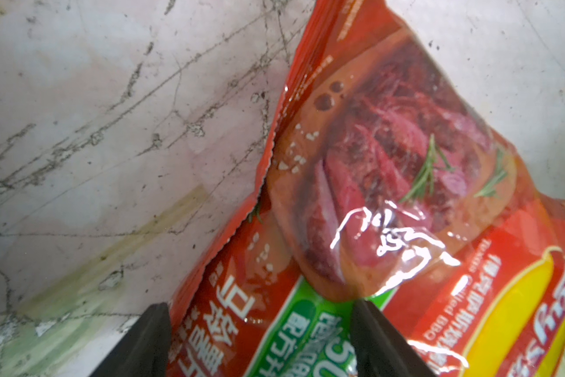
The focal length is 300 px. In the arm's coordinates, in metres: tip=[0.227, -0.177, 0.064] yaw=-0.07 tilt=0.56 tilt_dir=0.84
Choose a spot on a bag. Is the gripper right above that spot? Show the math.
Bag: at (402, 212)
Going straight down, the gripper lands at: (262, 320)
Gap right in the image ≈ 0.042 m
Gap up in the image ≈ 0.032 m
Image right, in the arm's axes = (cos(yaw), sin(yaw)) = (cos(-0.07), sin(-0.07)) = (0.998, -0.070)
Image up, in the arm's axes = (-sin(yaw), cos(yaw)) = (0.070, 0.998)
Move = gap right · image right + gap up · image up = 0.042 · (0.998, -0.070) + 0.032 · (0.070, 0.998) = (0.044, 0.029) m
Goal = tip + move = (0.227, -0.177) + (0.044, 0.029) = (0.271, -0.148) m
Distance to move = √(0.044² + 0.029²) = 0.053 m
Lined up (within 0.02 m)? 0.053 ≥ 0.02, so no
